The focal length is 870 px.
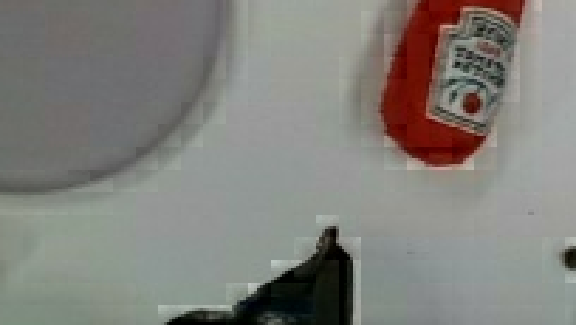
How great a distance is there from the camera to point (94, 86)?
50.9cm

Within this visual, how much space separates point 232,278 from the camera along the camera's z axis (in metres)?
0.515

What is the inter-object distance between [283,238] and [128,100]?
0.384 ft

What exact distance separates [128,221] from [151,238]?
17 mm

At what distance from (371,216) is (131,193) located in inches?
5.56

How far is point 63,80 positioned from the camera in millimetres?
512

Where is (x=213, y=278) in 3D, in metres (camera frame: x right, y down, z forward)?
(-0.042, 0.066, 0.518)

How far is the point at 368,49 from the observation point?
50.2 cm

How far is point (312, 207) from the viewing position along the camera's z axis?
20.00 inches

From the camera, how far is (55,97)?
51.1cm

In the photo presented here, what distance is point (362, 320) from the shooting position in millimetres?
500

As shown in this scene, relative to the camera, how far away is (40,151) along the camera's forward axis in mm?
514

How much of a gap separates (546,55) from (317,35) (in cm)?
13.2

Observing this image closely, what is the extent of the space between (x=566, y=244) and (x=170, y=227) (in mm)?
227

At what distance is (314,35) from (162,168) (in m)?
0.118

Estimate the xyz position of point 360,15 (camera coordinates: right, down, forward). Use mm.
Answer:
(41, -84, 502)

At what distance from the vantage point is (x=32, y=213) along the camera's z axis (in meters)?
0.539

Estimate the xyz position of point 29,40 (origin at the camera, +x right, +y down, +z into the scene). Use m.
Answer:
(-0.143, -0.068, 0.512)
